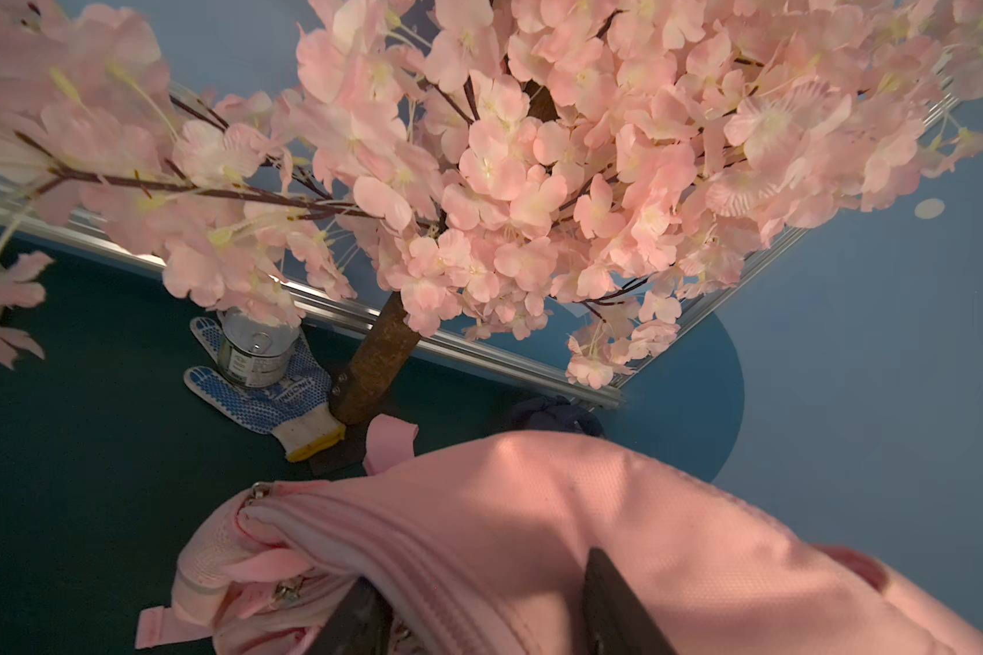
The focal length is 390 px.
How far off is the tin can @ [256, 350] from whoever took this picture?
=> 403 millimeters.
How far sideways must you move the gripper to be aligned with the blue-dotted glove @ [283, 410]?
=> Left by 226 millimeters.
Where does the tin can @ [256, 350] sit laterally compared with the fingertips?
=> Left by 240 millimeters.
Distance of the blue-dotted glove @ [283, 410] from the lens?
=> 429 millimeters.
